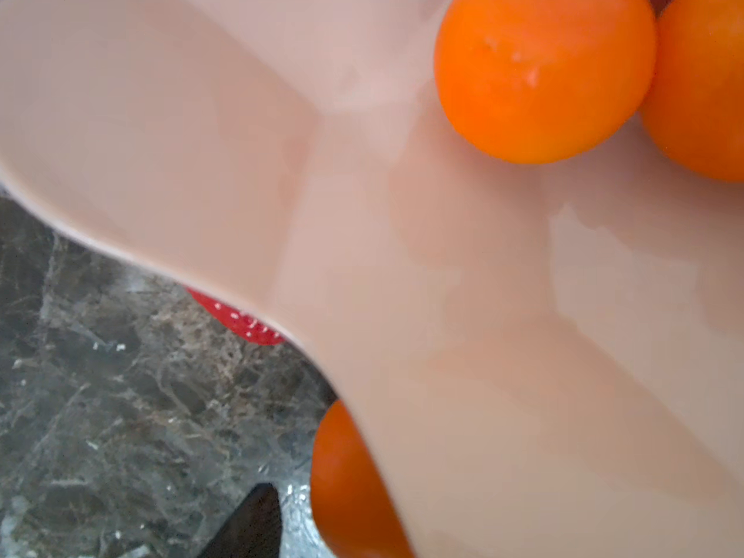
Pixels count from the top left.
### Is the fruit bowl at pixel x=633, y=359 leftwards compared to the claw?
No.

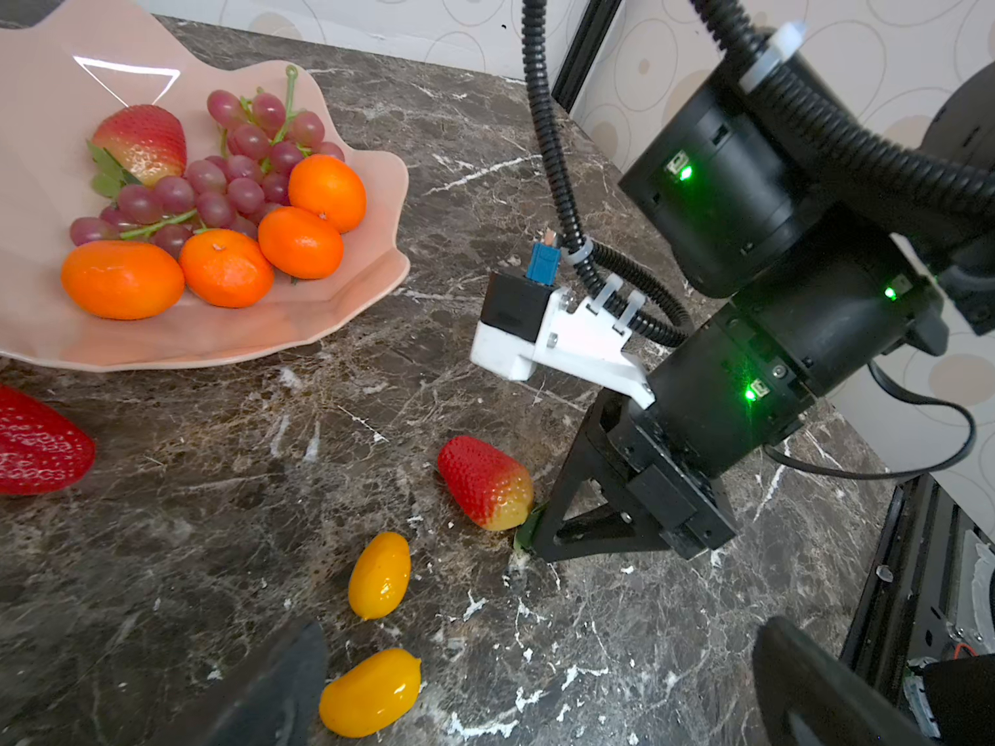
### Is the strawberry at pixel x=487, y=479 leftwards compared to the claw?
Yes.

